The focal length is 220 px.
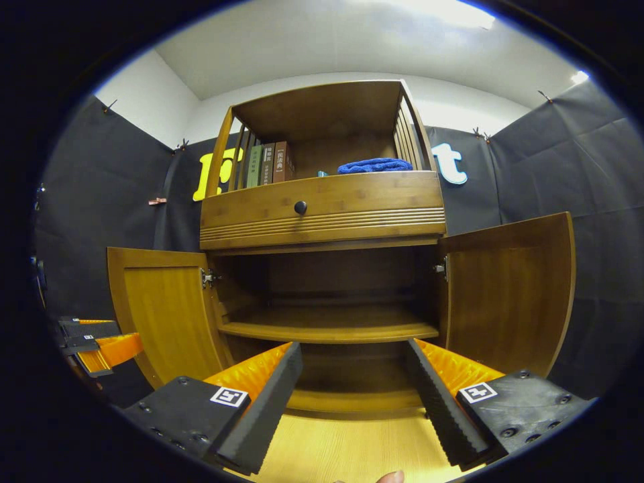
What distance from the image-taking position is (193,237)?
38.32 inches

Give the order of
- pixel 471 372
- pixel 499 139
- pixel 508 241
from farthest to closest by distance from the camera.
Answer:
1. pixel 499 139
2. pixel 508 241
3. pixel 471 372

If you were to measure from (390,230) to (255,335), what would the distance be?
432 mm

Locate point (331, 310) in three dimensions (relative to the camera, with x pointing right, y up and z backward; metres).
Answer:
(0.030, -0.277, -0.732)

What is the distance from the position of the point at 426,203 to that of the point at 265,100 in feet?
2.143

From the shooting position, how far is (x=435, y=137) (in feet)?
3.433

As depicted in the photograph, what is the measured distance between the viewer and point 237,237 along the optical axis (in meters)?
0.460

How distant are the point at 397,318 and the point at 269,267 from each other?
1.893ft

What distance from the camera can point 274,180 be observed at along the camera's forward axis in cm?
73.6

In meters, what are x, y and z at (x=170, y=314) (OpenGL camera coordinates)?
(-0.314, -0.161, -0.337)

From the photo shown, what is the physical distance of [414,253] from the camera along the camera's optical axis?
773 millimetres

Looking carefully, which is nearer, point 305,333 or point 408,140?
point 305,333

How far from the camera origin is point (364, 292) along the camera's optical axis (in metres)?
0.856

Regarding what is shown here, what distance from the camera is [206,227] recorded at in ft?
1.574

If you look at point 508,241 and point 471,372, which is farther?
point 508,241

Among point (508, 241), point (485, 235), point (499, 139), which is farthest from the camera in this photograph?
point (499, 139)

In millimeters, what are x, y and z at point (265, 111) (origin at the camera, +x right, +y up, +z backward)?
(-228, 542, -650)

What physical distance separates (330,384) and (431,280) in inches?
21.70

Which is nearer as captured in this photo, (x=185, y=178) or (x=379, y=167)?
(x=379, y=167)

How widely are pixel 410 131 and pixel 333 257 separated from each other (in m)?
0.622

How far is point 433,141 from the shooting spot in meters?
1.040

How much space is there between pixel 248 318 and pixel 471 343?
0.621 meters

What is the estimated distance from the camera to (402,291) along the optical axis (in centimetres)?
83.4
